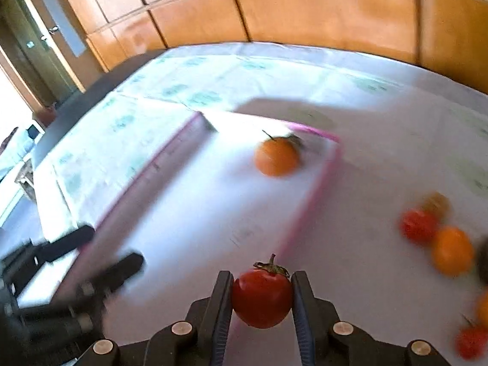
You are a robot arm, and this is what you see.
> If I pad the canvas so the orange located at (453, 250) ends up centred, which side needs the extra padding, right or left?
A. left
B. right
B. right
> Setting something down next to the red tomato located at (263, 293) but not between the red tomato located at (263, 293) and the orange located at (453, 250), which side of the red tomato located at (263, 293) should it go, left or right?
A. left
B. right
A. left
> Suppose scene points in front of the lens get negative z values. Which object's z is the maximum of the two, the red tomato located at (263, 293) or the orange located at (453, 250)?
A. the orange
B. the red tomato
B. the red tomato
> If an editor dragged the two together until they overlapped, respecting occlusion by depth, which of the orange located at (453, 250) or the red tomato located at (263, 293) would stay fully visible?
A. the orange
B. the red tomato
B. the red tomato
